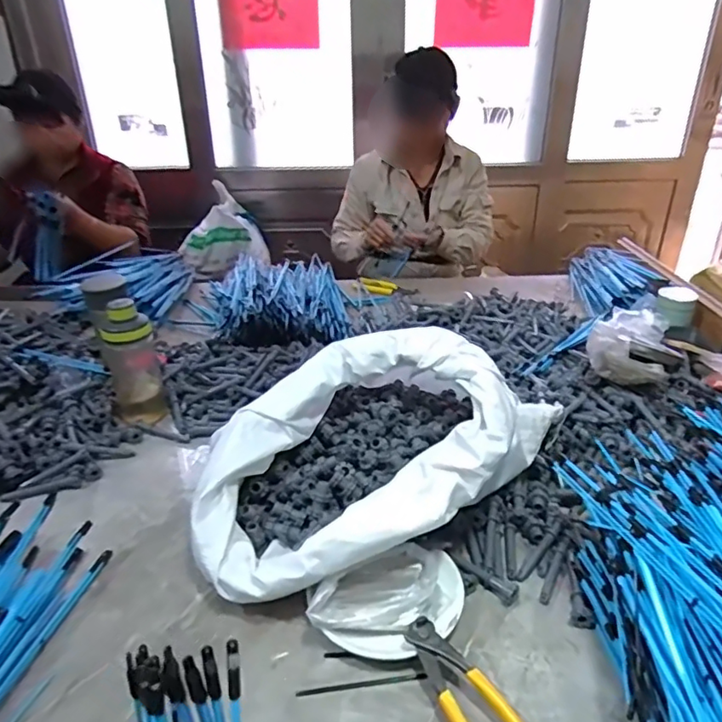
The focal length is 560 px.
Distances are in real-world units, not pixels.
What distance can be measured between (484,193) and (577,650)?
147.1 centimetres

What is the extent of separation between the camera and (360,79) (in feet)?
7.448

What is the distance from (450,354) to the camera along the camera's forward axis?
2.223 feet

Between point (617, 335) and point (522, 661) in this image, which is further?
point (617, 335)

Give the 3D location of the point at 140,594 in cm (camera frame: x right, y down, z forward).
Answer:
(-23.5, 24.8, 59.0)

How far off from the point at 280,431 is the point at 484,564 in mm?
272

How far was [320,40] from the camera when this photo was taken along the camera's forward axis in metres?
2.409

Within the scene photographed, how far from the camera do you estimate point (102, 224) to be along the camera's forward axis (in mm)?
1764

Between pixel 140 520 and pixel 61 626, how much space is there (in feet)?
0.510

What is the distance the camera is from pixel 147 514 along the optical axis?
0.709 metres

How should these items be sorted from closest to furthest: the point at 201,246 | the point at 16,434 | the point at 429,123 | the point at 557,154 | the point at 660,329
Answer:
the point at 16,434, the point at 660,329, the point at 429,123, the point at 201,246, the point at 557,154

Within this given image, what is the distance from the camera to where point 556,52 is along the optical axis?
2227 mm

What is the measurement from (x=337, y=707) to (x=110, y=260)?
3.812ft

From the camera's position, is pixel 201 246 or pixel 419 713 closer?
pixel 419 713

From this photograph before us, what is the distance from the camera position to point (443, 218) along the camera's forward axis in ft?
5.606

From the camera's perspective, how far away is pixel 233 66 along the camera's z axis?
225.3cm

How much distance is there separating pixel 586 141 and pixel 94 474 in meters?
2.347

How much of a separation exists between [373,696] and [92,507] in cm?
43.3

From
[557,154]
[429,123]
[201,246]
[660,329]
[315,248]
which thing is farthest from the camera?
[315,248]

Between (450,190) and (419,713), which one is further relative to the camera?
(450,190)

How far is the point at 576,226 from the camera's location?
249.6 cm

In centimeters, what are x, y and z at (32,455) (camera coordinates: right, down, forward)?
(-46.2, 13.4, 78.3)

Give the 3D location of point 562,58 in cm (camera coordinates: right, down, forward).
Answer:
(81.1, -121.9, 223.9)
